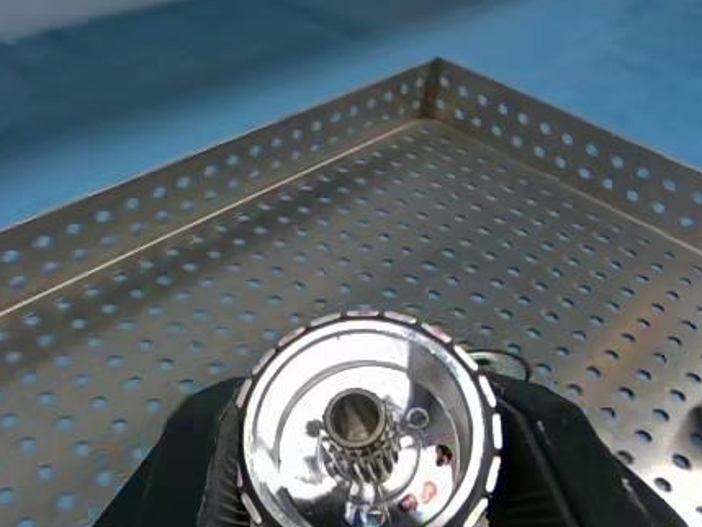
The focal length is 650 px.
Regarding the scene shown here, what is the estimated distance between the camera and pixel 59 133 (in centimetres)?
39.6

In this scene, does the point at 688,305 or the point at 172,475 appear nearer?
the point at 172,475

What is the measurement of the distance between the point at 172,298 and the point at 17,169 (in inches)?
5.91

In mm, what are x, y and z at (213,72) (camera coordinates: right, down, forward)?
(-103, -142, 482)

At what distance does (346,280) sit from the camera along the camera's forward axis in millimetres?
314

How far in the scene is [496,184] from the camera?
384mm

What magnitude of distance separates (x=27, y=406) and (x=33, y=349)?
3.0cm

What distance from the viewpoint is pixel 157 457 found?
2.94 inches

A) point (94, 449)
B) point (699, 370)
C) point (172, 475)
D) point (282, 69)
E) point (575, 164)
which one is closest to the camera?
point (172, 475)

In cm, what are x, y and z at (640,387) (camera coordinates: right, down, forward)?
(12.1, 5.3, 27.8)

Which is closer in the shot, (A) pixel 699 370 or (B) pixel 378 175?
(A) pixel 699 370

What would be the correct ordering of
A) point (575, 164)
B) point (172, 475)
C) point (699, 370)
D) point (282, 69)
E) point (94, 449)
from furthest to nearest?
point (282, 69) > point (575, 164) > point (699, 370) > point (94, 449) > point (172, 475)

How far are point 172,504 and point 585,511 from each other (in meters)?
0.044

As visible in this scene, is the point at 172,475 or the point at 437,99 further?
the point at 437,99

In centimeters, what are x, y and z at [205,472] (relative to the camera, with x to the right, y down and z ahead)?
(-1.7, 2.4, 7.3)

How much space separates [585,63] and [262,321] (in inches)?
16.18

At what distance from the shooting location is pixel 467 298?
0.314m

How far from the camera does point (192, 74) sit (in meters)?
0.476

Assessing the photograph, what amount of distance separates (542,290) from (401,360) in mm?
241

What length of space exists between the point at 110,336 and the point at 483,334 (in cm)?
16.6

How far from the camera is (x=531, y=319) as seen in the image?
0.304 meters

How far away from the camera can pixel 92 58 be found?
1.573 feet

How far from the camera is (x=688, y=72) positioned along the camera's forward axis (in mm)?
566
